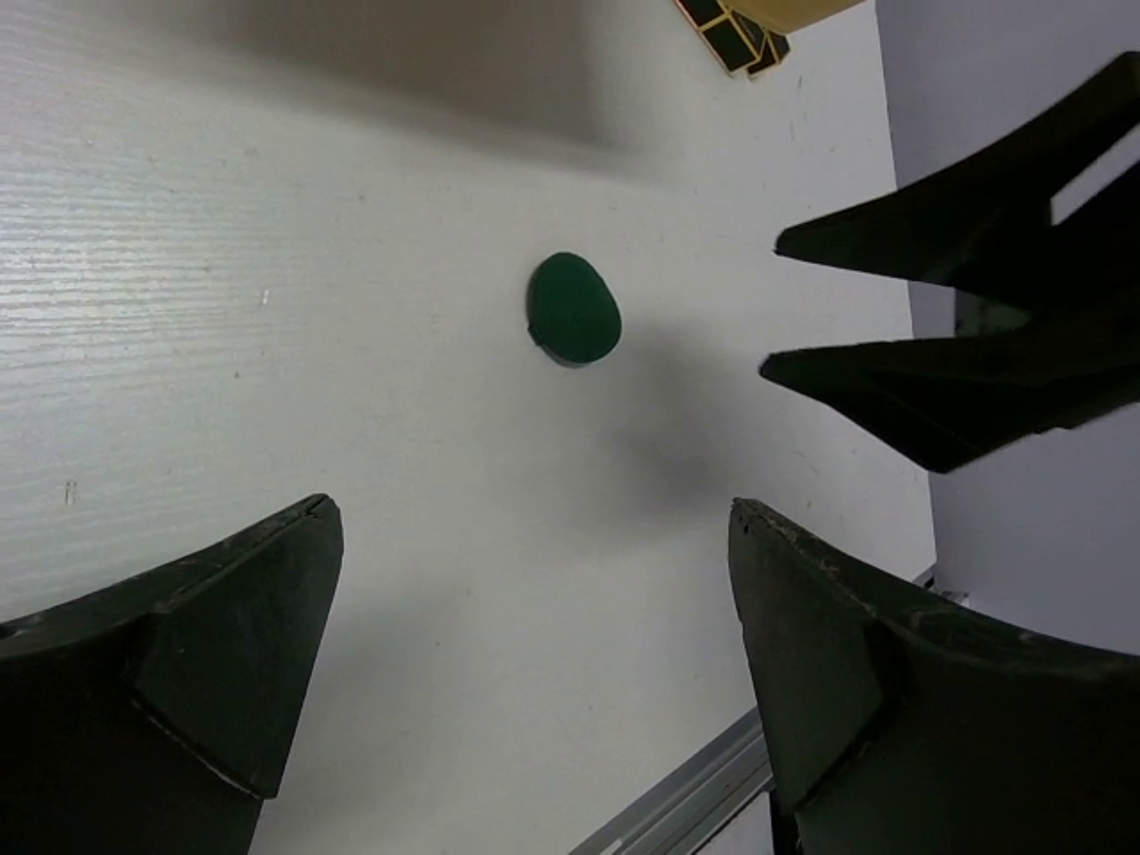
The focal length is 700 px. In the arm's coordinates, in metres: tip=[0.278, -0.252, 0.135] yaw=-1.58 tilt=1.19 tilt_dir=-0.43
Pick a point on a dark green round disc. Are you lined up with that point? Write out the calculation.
Dark green round disc: pixel (572, 307)
Where the gripper would land if lowered straight down: (283, 513)
Error right in the picture ≈ 0.126 m
Error up in the picture ≈ 0.096 m
Picture right, in the arm's axes = (cos(yaw), sin(yaw)) = (cos(-1.58), sin(-1.58)) = (-0.009, -1.000)
Picture up, in the arm's axes = (-sin(yaw), cos(yaw)) = (1.000, -0.009)
Move = error right × picture right + error up × picture up = 0.126 × (-0.009, -1.000) + 0.096 × (1.000, -0.009) = (0.095, -0.127) m
Target = tip + move = (0.278, -0.252) + (0.095, -0.127) = (0.373, -0.379) m
Length of the move = √(0.095² + (-0.127)²) = 0.159 m
Lined up (within 0.02 m)? 0.159 ≥ 0.02, so no
